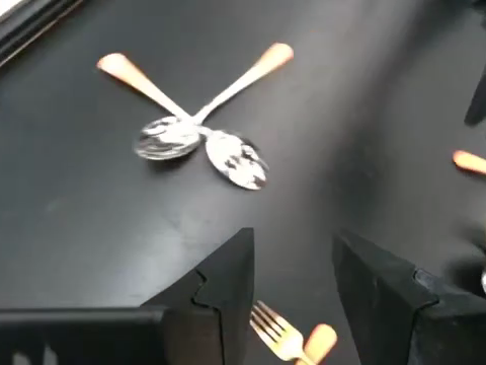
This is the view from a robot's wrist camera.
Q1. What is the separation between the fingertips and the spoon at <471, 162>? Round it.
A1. 13 in

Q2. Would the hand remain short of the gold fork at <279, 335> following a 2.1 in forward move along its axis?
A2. yes

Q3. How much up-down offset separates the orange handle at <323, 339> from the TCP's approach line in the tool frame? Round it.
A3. down: 6 in

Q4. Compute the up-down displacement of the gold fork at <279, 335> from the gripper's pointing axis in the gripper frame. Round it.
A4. down: 6 in

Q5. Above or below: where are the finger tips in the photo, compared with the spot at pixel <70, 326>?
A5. above

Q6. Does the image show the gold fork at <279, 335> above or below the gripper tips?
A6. below

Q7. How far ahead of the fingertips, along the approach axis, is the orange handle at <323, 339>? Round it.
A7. 5 in

